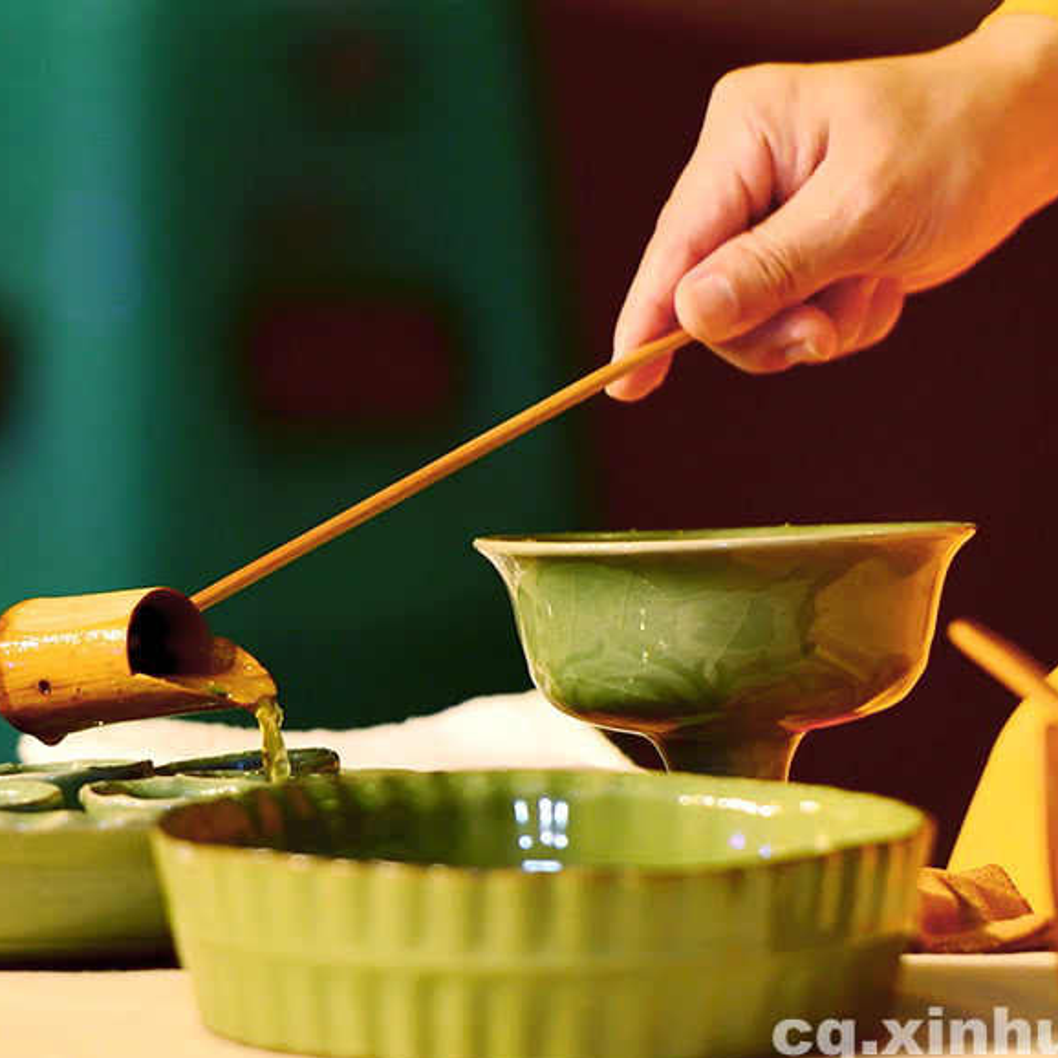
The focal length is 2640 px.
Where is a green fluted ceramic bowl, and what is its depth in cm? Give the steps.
Location: (537, 916)
Endpoints: (169, 916), (916, 910)
Size in pixels = sqrt((916 - 169)^2 + (916 - 910)^2) = 747 px
Actual size ≈ 16.7 cm
Depth = focal length * actual size / size in pixels = 2640 * 16.7 / 747 = 59.0 cm
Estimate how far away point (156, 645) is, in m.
0.81
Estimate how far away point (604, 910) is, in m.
0.57
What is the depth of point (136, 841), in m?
0.70
